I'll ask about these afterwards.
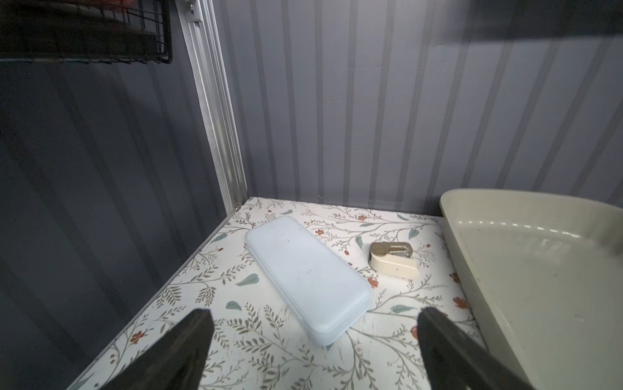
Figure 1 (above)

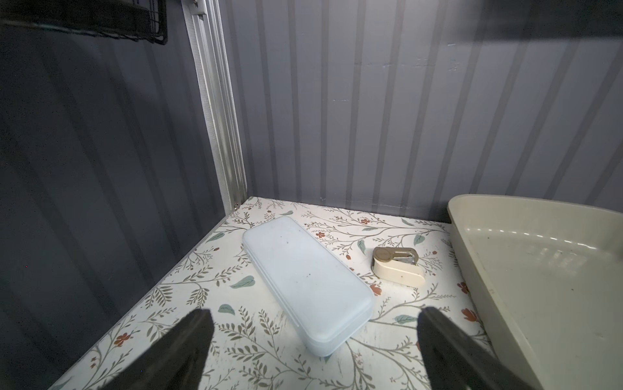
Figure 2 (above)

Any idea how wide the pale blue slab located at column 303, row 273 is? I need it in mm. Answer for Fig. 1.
90 mm.
